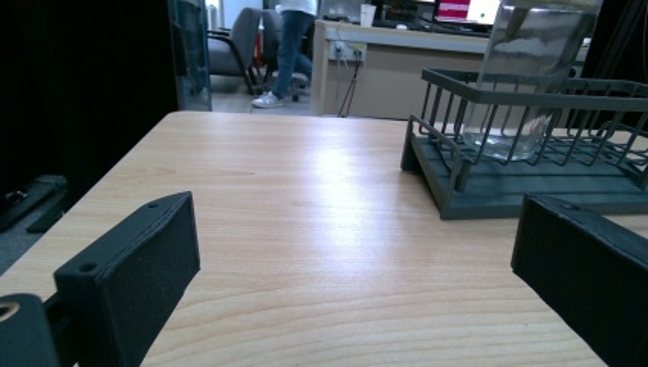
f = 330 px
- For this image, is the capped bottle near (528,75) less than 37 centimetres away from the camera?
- yes
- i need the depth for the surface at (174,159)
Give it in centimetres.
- approximately 32.7 centimetres
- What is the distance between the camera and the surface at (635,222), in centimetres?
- approximately 28.9 centimetres
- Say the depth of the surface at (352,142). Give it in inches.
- approximately 16.0 inches
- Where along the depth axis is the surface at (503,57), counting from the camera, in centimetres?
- approximately 24.1 centimetres
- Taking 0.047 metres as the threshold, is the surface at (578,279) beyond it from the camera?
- yes
